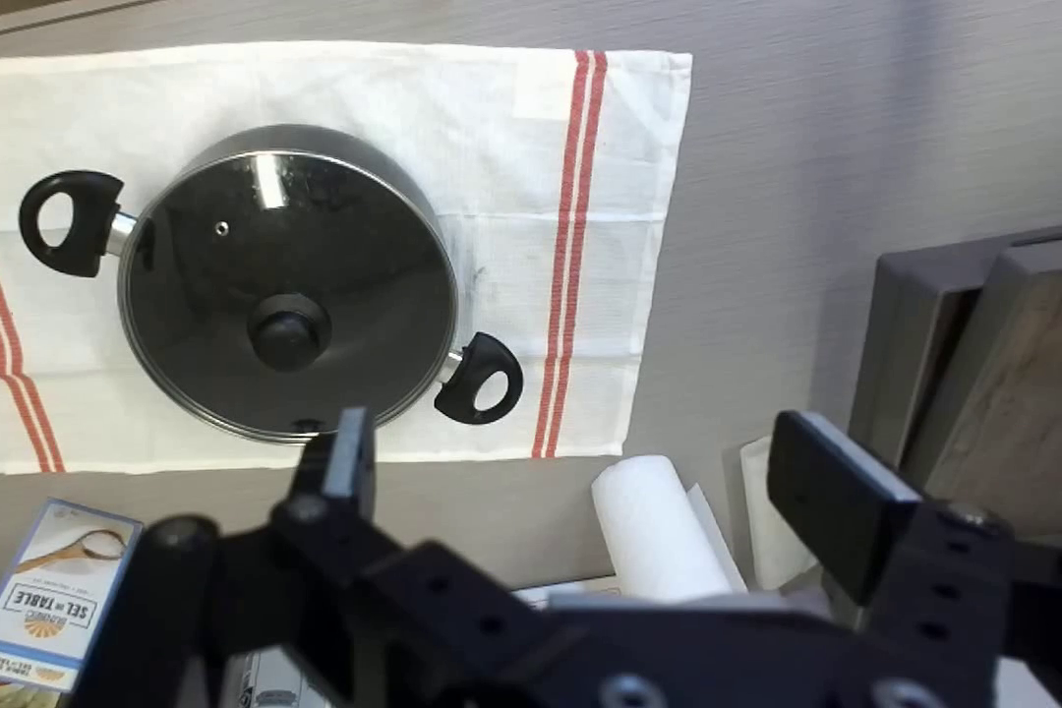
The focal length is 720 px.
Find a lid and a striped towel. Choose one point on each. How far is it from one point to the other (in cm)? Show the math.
Lid: at (286, 286), depth ≈ 50.8 cm
Striped towel: at (531, 134), depth ≈ 58.0 cm
Gap across the image ≈ 22.4 cm
Depth gap = 58.0 - 50.8 = 7.2 cm
Total distance = sqrt(gap across the image^2 + depth gap^2) = sqrt(22.4^2 + 7.2^2) = 23.5 cm
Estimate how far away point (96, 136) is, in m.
0.568
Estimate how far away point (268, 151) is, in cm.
47.3
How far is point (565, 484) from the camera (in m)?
0.792
